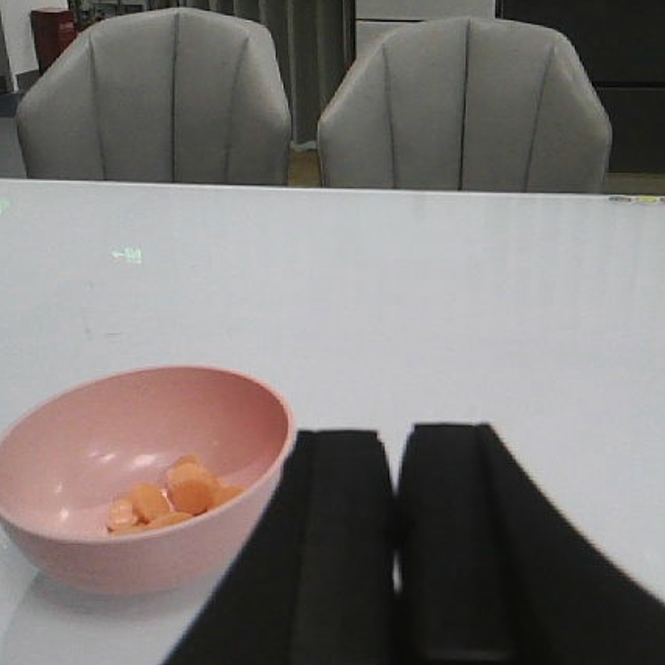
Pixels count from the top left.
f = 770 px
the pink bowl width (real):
13 centimetres
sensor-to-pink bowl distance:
40 centimetres
